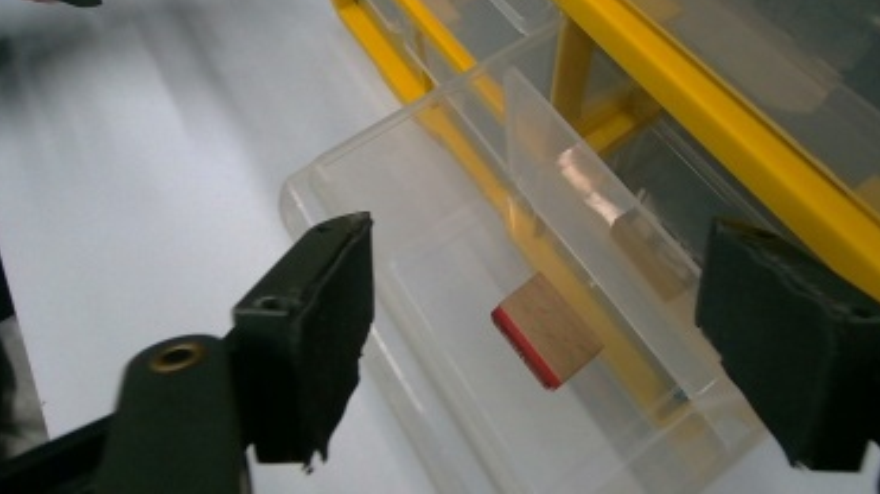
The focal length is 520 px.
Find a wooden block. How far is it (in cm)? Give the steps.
Position in the image: (549, 328)
Endpoints: (515, 292), (577, 370)
Span in pixels = √((577 − 515)² + (370 − 292)²) = 100 px
Physical span ≈ 3.4 cm
Depth = focal length × physical span / span in pixels = 520 × 3.4 / 100 = 17.7 cm
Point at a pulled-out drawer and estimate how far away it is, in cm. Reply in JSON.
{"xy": [458, 317], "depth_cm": 32.4}
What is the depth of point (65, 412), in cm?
30.5
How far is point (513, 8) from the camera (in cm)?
17.1
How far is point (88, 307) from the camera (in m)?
0.332
